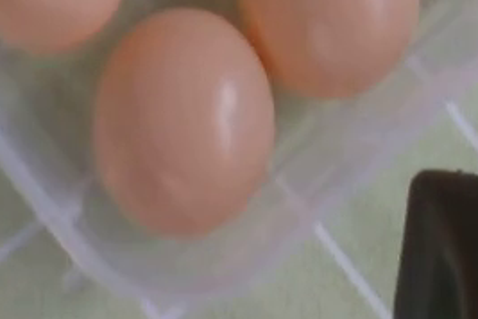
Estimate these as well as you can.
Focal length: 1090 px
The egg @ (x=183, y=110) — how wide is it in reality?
I'd say 4.2 centimetres.
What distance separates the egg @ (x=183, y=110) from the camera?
Approximately 24.4 centimetres.
